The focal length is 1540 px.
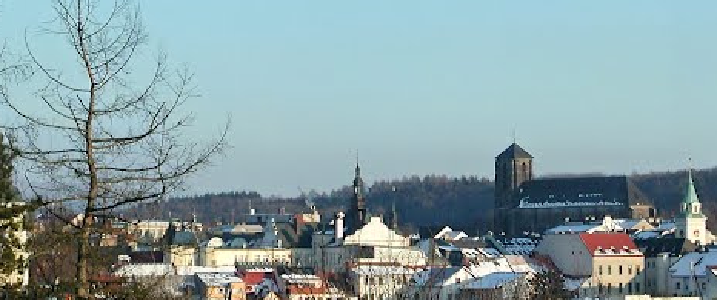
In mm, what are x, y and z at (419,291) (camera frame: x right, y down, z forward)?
(577, 1347, 14646)

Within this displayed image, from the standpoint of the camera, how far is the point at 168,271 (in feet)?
52.4

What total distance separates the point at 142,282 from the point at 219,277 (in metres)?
60.2

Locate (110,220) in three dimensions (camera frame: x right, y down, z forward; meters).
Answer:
(-2.10, 0.61, 13.35)

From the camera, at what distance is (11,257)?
48.5 feet

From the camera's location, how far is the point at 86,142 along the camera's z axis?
43.6 feet

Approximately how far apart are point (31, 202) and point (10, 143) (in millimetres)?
559

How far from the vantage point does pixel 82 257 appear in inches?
531

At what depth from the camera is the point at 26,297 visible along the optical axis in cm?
1407

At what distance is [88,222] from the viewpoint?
43.6ft

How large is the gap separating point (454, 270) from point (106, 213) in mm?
54247

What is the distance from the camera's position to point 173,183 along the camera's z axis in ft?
43.5

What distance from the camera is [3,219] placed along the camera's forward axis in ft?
48.7

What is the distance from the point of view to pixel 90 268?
13.6 m

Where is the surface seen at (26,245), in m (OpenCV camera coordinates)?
(-3.00, 0.87, 14.34)

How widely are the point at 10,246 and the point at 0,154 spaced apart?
0.88 meters

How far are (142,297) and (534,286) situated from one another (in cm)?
1646
